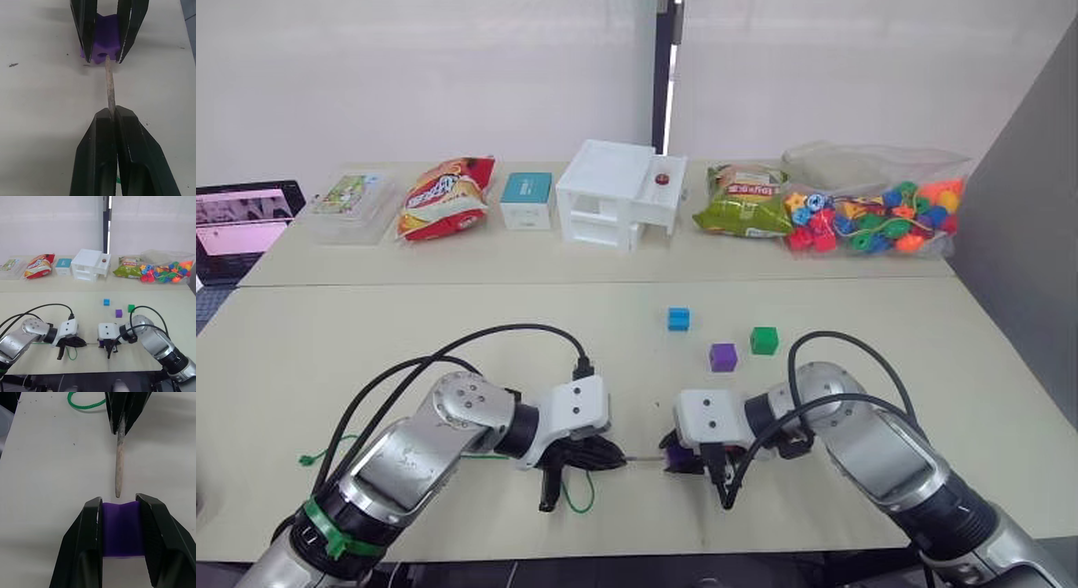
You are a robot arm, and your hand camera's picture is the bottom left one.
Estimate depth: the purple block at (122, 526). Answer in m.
About 0.08 meters from the camera.
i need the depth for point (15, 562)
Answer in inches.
It's roughly 4 inches from the lens.
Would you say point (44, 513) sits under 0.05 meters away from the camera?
no
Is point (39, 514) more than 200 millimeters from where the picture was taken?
no
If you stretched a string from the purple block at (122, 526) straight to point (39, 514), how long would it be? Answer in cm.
My estimate is 6 centimeters.
